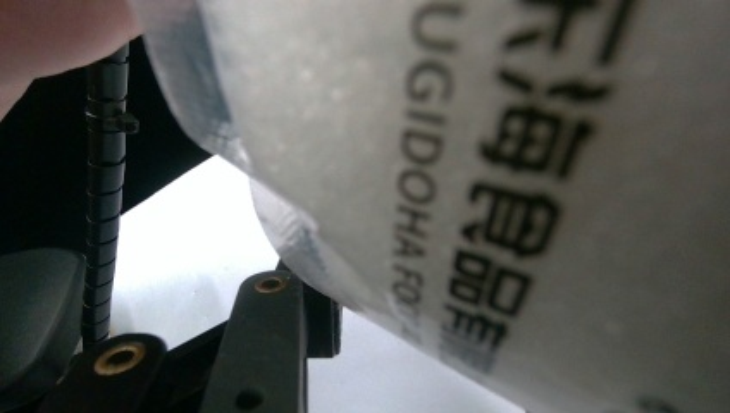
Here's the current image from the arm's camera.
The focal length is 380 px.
checking depth order, the spot at (426,367) or the spot at (157,257) nearer the camera?
The spot at (426,367)
distance the spot at (157,257) and the spot at (157,238)
In centimeters, please. A rough figure will do.
2 cm
What distance separates the spot at (152,314) from the spot at (148,167), in centimeters? A rough figure will do.
18 cm
What's the additional depth of the spot at (148,167) compared with the spot at (157,238), in centimeters? A rough figure will do.
7 cm
What's nearer the camera in this picture, the spot at (219,277) or the spot at (179,178)?
The spot at (219,277)
distance from camera to the spot at (152,314), in centimeters? A rough figure will do.
26 cm
